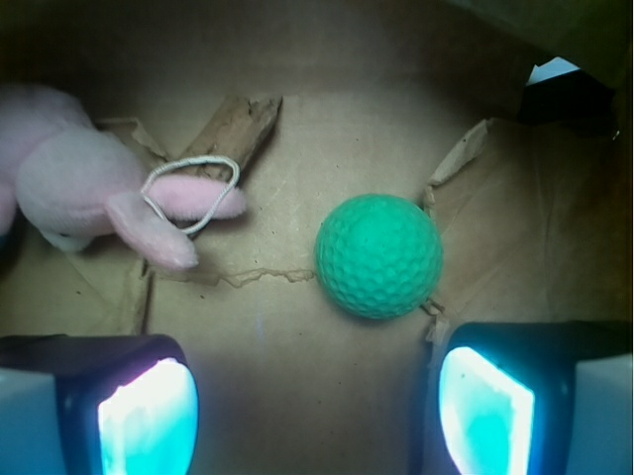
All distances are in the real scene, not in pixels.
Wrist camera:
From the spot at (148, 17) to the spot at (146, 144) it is 45 millimeters.
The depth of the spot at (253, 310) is 121 millimeters.
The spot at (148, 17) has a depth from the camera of 108 millimeters.
